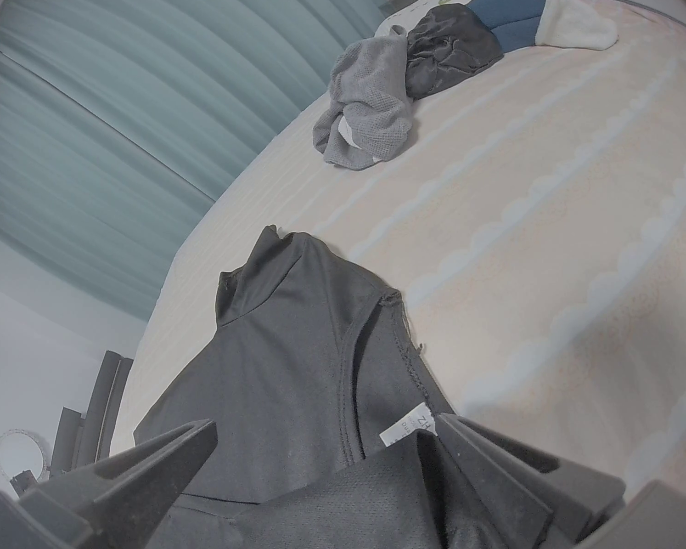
Camera-to-spot at (361, 280) range? No need to be exact.
Answer: 190mm.
Does the spot at (121, 240) appear closer to the camera than the spot at (388, 425) in this picture?
Answer: No.
Could you estimate how far the spot at (212, 501) is from the camera? No need to be exact.
Answer: 146mm.
Checking: how far is the spot at (168, 399) from my camera right now? No need to be exact.
Answer: 317mm.
Which is more close to camera, the spot at (507, 410) or the spot at (148, 173)?
Answer: The spot at (507, 410).
how far is it the spot at (507, 410) to the spot at (388, 425)
No need to be exact.
Answer: 65mm.
